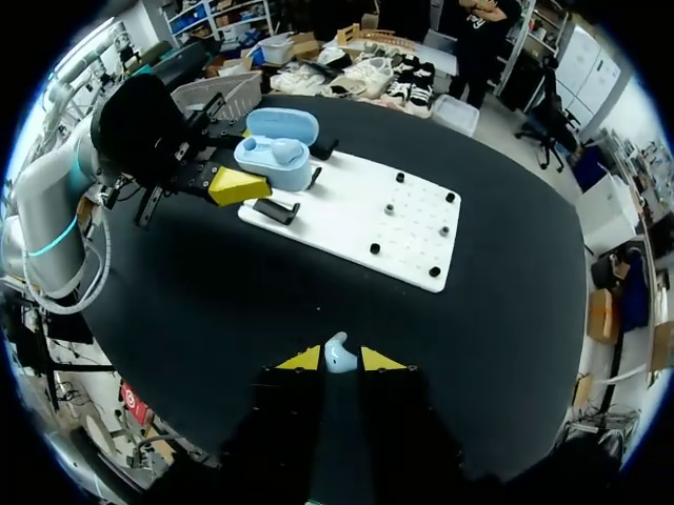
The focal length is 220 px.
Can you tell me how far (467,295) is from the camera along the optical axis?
0.26 m

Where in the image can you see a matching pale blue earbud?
[337,354]

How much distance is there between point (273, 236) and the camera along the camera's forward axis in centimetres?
28.9

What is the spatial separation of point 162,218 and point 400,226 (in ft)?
1.35

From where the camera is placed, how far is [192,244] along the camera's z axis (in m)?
0.29

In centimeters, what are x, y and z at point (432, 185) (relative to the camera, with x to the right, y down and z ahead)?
(13.7, -11.9, 30.1)

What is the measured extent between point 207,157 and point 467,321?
1.702 ft

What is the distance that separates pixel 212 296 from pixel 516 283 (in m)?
0.45

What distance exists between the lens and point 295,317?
259 millimetres

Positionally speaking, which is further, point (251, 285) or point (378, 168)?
point (378, 168)

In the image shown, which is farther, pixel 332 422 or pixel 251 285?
pixel 251 285

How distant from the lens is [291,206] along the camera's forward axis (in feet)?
0.96

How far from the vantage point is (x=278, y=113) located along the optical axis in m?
0.10

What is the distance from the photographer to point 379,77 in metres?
0.69

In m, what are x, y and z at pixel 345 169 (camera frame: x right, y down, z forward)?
(0.006, -0.140, 0.309)

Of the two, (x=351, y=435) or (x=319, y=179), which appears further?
(x=319, y=179)

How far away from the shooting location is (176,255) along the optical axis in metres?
0.28

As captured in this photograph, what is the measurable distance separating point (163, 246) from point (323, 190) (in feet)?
0.95
